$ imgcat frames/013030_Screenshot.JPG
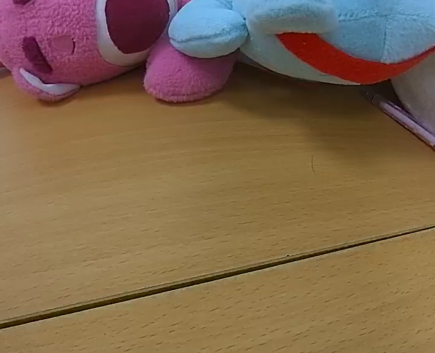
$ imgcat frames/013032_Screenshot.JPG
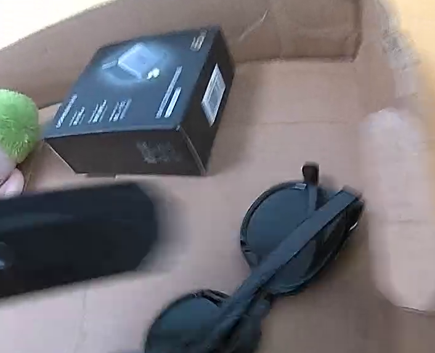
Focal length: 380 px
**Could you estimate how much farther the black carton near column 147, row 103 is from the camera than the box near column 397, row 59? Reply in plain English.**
By about 4.9 centimetres.

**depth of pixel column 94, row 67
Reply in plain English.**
About 27.4 centimetres.

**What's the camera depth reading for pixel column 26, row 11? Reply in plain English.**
Estimated at 58.7 centimetres.

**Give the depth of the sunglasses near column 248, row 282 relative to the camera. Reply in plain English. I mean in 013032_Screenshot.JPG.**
Around 17.6 centimetres.

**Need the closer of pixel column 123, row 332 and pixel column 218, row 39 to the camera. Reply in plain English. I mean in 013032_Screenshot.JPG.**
I'd say pixel column 123, row 332.

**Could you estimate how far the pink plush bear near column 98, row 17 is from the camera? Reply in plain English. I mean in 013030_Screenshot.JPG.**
21.5 centimetres or so.

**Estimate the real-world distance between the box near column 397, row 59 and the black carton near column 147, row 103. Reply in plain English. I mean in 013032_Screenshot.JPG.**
Close to 14.4 centimetres.

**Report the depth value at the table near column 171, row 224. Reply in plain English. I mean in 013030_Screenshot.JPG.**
16.2 centimetres or so.

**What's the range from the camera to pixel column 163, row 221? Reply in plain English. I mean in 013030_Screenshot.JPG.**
About 16.3 centimetres.

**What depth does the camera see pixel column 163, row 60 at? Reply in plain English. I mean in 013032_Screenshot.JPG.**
It's about 25.0 centimetres away.

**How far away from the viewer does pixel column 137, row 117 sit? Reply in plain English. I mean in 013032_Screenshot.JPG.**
22.1 centimetres or so.

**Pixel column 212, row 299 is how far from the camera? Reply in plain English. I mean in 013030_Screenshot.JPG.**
It's roughly 13.3 centimetres from the lens.

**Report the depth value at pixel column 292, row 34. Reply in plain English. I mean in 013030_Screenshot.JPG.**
It's about 16.6 centimetres away.

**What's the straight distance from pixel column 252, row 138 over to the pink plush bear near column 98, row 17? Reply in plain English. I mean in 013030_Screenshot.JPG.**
approx 12.1 centimetres

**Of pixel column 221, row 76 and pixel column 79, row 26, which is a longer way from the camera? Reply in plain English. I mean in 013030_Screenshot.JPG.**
Pixel column 221, row 76, I'd say.

